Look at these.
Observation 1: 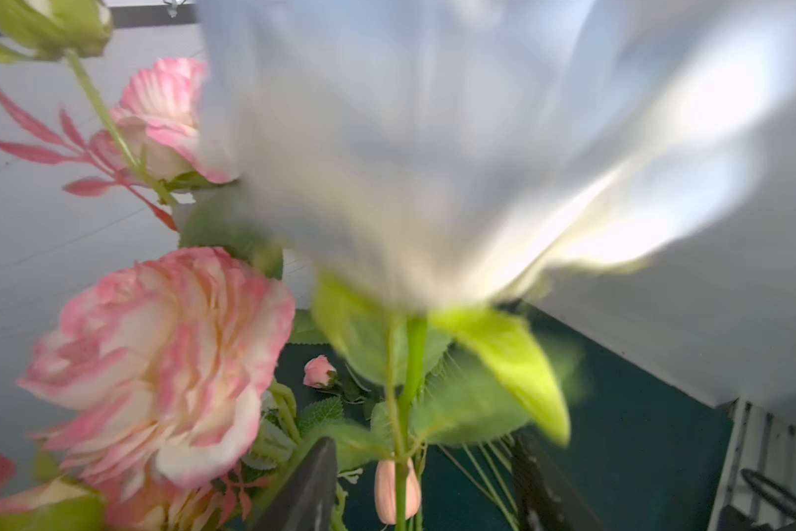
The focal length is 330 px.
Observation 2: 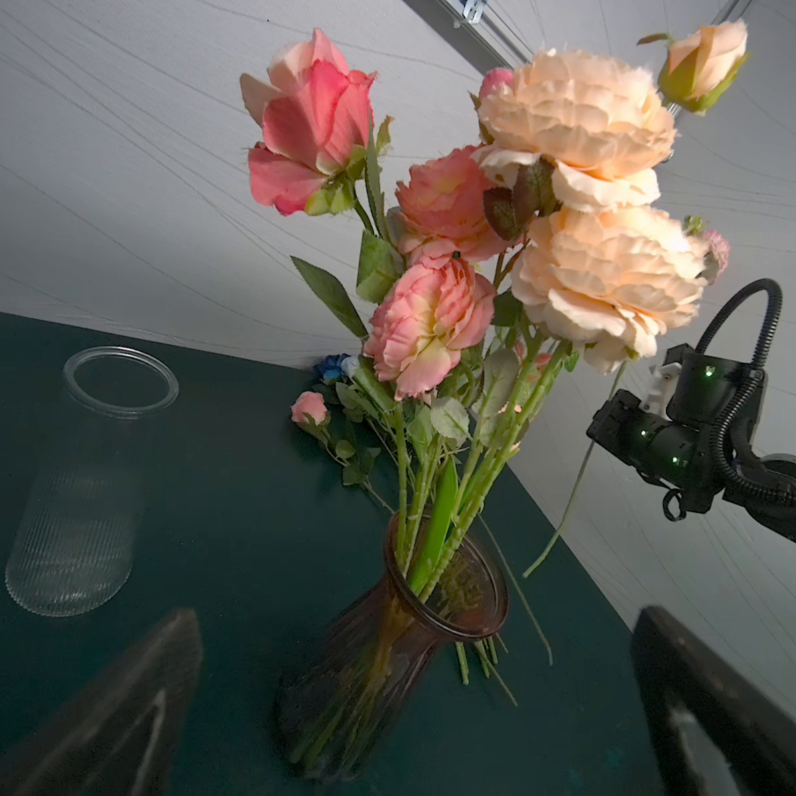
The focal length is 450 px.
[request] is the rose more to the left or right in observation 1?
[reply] Left
